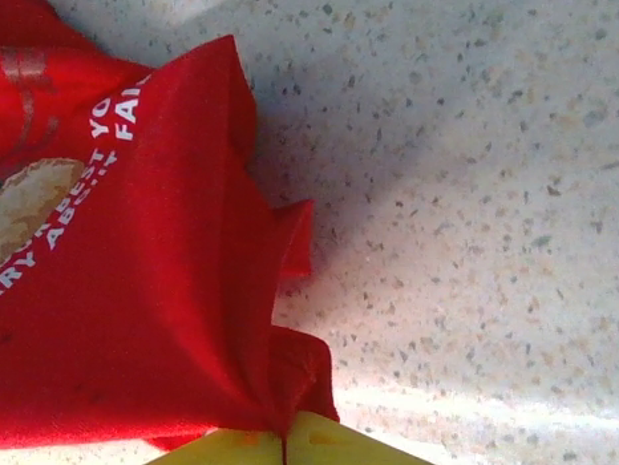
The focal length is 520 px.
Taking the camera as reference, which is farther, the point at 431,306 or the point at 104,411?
the point at 431,306

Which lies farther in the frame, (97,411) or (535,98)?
(535,98)

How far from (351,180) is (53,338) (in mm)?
93

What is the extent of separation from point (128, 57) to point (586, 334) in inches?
7.17

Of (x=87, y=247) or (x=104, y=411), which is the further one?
(x=87, y=247)

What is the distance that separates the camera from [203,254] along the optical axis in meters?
0.102

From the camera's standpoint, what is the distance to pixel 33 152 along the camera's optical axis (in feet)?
0.591

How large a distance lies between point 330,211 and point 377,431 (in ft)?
0.244

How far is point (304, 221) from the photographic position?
0.160 meters

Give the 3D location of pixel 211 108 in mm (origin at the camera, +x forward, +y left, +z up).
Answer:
(125, 24, 30)

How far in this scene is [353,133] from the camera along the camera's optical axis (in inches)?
6.12

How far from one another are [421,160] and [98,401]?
0.333ft

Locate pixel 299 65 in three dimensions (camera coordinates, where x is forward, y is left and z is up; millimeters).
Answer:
(161, 3, 51)

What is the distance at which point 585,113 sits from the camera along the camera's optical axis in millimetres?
123

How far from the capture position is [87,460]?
0.285 metres

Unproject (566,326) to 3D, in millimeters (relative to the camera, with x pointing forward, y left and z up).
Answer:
(134, -65, -24)

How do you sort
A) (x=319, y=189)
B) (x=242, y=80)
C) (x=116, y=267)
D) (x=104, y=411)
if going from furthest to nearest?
1. (x=319, y=189)
2. (x=242, y=80)
3. (x=116, y=267)
4. (x=104, y=411)

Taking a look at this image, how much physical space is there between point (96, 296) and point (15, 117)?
0.103 meters

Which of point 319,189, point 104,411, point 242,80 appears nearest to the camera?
point 104,411

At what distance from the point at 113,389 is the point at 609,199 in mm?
116

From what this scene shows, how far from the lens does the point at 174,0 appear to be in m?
0.183

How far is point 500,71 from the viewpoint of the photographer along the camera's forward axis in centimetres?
13.1

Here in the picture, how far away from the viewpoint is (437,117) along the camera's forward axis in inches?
5.57
